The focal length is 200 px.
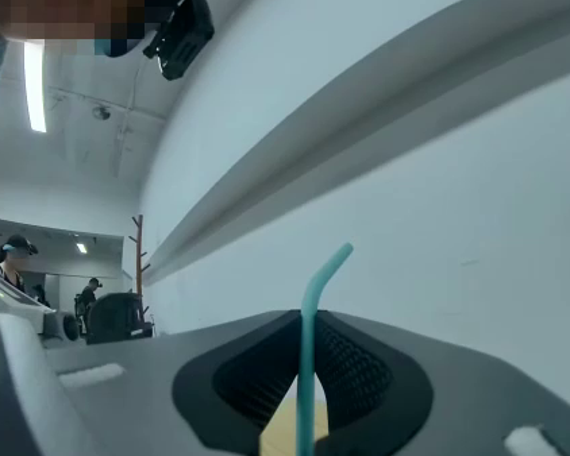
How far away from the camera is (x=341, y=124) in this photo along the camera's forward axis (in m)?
0.487

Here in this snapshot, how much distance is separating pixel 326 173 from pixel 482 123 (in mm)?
394

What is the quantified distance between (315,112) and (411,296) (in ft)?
1.516

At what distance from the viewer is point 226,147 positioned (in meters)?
0.677

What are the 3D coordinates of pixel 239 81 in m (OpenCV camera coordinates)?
(-0.196, -0.585, 0.703)

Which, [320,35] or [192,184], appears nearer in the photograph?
[320,35]

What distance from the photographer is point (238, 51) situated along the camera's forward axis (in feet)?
2.635

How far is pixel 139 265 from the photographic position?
1286mm

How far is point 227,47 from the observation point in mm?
953

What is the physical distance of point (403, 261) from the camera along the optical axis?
0.377 metres

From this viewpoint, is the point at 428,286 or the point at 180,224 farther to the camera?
the point at 180,224

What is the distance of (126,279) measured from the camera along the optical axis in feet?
10.327

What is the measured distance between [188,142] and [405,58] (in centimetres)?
116.4

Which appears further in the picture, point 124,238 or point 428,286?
point 124,238

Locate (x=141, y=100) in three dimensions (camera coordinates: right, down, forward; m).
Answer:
(-1.687, -1.407, 1.847)

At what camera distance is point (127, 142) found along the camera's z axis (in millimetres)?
2446

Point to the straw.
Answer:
(303,383)

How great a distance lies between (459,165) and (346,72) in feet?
0.968
